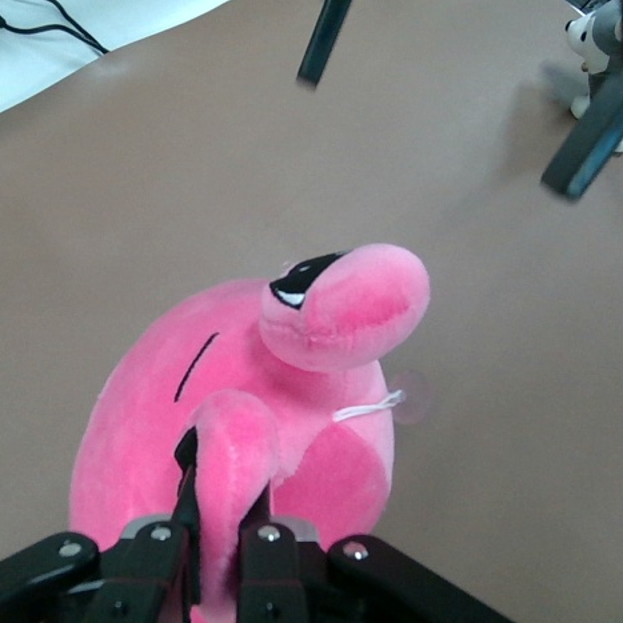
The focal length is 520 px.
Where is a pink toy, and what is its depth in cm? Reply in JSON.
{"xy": [255, 363], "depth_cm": 23.1}
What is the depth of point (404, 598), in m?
0.095
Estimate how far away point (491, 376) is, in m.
0.612
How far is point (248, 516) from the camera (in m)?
0.129
